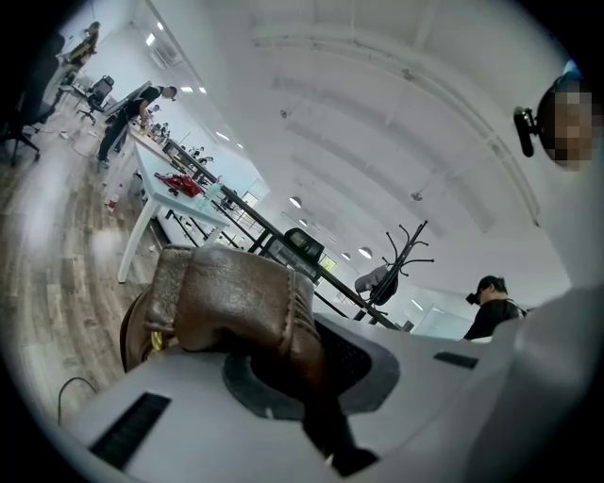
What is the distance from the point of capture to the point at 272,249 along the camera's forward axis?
1118mm

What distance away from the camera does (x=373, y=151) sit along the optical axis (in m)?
2.543

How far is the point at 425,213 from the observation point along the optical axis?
2.832 m

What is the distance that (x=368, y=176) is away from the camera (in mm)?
3319

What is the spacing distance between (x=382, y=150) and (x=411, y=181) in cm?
90.6

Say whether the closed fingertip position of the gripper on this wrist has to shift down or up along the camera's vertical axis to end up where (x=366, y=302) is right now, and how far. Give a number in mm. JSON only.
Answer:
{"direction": "down", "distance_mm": 362}

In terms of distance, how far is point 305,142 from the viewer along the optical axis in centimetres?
371.6

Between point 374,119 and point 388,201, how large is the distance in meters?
2.220

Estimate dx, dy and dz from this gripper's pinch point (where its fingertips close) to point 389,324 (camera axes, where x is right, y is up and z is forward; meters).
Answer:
(0.824, -0.765, 1.031)

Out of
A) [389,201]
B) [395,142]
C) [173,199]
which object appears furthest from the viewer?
[389,201]

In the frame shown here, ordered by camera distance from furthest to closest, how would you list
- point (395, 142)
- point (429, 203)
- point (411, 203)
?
point (411, 203) > point (429, 203) > point (395, 142)

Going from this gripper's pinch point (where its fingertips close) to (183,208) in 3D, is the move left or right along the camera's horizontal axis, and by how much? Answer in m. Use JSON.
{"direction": "left", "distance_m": 0.789}

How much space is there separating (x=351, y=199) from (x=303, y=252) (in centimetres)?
401.0

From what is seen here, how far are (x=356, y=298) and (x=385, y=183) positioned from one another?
3134 mm

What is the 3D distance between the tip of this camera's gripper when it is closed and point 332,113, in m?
3.509

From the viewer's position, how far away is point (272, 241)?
1145 millimetres

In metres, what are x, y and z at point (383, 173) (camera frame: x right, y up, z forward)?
(1.857, 1.580, 2.864)

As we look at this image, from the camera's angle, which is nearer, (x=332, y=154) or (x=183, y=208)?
(x=183, y=208)

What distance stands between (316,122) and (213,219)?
330.3cm

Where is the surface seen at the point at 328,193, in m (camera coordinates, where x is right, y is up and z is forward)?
(0.897, 1.674, 4.851)

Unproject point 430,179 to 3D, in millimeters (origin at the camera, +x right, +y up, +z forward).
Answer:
(2414, 1167, 2038)

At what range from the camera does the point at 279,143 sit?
13.191 feet

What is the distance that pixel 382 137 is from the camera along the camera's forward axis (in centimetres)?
210.0

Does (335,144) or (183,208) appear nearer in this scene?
(183,208)

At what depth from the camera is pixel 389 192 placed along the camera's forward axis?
3241 millimetres

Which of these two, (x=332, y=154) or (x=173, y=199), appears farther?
(x=332, y=154)

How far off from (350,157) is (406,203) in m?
1.833
